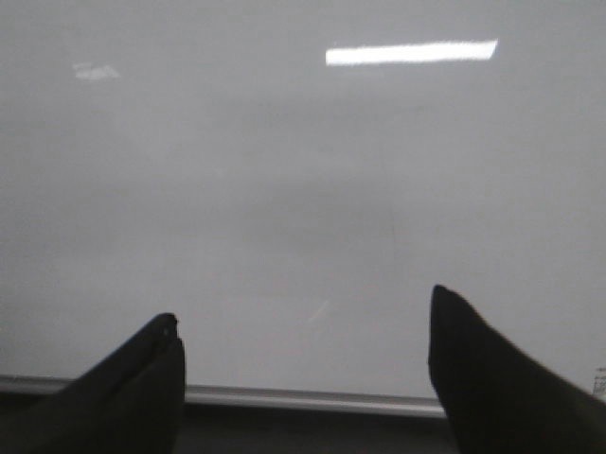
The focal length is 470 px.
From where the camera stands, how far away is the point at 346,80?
0.33 meters

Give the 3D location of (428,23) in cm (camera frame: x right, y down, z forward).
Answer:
(8.5, -12.8, 31.1)

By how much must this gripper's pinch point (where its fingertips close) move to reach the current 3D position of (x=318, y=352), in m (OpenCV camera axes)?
(0.013, 0.086, 0.288)

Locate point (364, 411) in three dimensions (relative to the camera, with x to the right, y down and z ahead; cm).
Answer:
(5.8, 17.6, 42.2)

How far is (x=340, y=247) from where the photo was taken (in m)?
0.36

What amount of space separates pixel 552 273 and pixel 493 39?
6.80 inches

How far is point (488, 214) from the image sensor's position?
0.34 meters

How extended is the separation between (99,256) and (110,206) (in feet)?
0.16

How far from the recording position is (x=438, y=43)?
0.31 metres

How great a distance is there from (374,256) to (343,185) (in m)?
0.06

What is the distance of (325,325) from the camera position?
39.4 cm

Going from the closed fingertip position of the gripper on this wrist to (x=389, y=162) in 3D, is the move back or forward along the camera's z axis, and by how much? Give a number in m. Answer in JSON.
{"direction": "forward", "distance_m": 0.223}

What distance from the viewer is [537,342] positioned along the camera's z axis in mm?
364

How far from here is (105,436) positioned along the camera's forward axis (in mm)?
74

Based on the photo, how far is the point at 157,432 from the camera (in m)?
0.10

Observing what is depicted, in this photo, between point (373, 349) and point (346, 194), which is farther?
point (373, 349)

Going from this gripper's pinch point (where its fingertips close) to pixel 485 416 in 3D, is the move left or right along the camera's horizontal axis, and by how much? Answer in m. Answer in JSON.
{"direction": "right", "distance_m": 0.031}

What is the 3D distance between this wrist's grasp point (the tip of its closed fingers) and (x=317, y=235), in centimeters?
24.8

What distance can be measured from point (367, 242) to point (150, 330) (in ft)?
0.89

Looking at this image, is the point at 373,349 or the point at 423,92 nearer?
the point at 423,92

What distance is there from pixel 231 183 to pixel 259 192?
0.076ft

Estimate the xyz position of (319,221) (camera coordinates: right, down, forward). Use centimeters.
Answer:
(1.5, 0.4, 36.0)

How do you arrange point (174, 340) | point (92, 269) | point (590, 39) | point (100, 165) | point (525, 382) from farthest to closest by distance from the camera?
point (92, 269) → point (100, 165) → point (590, 39) → point (174, 340) → point (525, 382)

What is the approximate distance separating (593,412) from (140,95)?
34.6 centimetres

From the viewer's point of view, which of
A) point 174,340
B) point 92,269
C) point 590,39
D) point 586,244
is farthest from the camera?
point 92,269

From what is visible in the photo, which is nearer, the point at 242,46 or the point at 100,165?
the point at 242,46

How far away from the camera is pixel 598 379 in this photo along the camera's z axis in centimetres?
37.1
